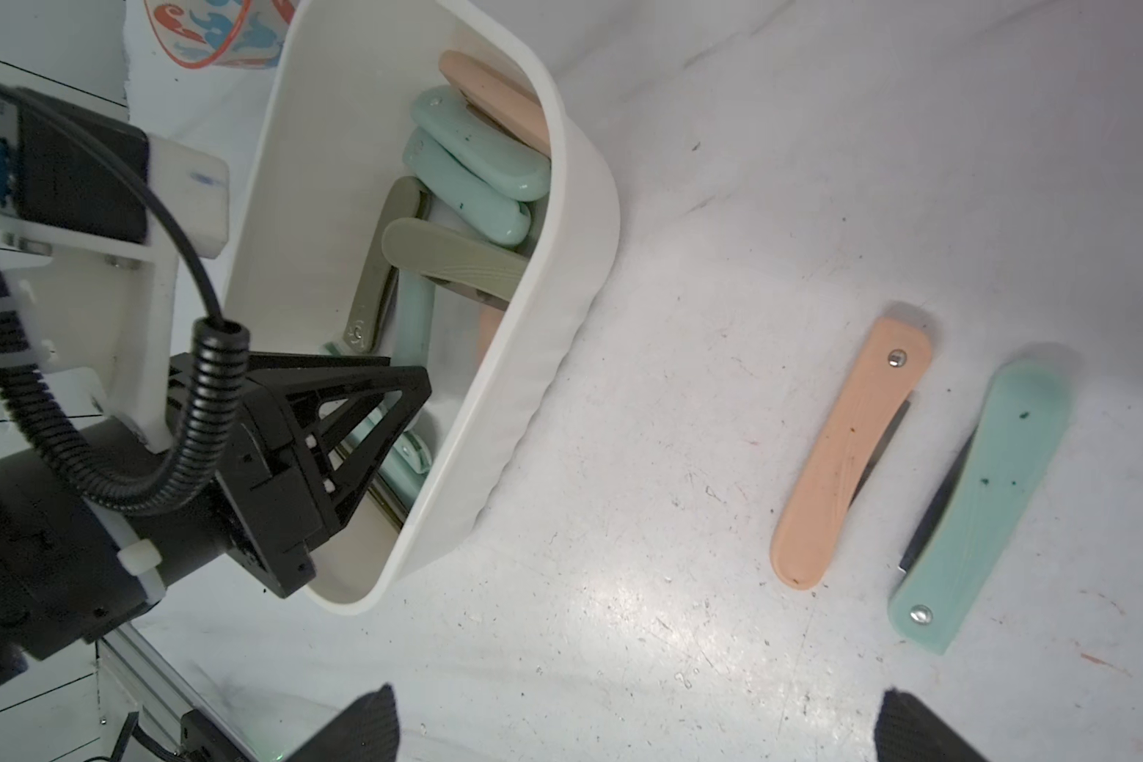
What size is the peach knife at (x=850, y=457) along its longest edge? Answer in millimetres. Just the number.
98
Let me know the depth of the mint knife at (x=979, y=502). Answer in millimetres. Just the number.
162
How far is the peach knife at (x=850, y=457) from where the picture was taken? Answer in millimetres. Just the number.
178
